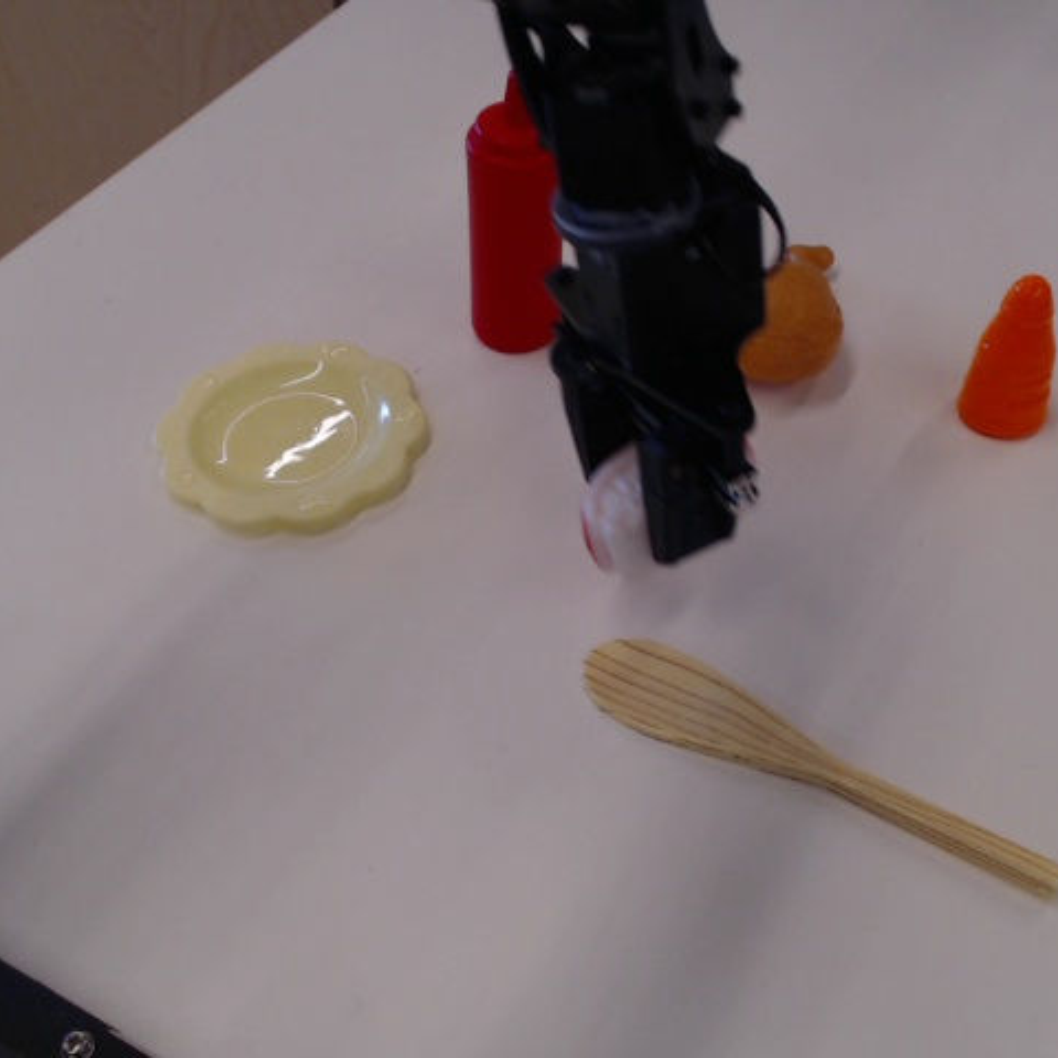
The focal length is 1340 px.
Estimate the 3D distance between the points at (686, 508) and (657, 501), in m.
0.016
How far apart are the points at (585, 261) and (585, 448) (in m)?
0.075
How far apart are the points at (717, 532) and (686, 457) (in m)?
0.046
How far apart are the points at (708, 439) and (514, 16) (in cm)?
12.3
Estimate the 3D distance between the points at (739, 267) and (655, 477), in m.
0.062
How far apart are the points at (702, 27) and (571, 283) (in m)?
0.104
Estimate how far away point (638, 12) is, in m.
0.297
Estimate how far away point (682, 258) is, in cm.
35.8
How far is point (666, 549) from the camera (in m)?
0.400
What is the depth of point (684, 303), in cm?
36.7
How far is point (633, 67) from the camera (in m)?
0.334
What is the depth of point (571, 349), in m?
0.410
